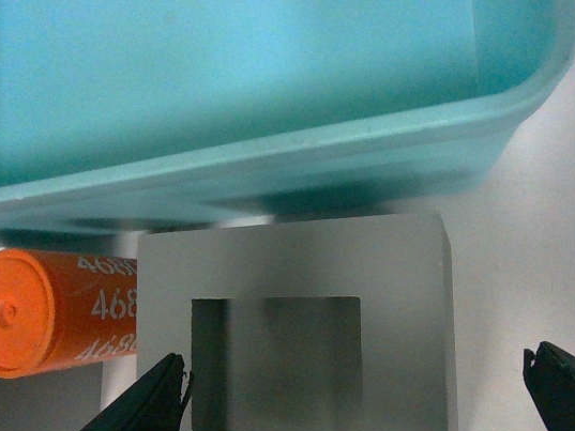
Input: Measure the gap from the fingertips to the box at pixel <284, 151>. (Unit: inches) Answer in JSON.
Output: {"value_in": 1.9}
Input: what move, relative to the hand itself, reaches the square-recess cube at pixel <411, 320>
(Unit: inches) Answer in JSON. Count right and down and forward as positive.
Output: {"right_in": 0.7, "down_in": -0.2, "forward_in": 0.3}
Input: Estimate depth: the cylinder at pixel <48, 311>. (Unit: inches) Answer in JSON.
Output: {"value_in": 5.7}
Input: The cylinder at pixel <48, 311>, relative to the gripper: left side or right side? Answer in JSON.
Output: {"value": "left"}
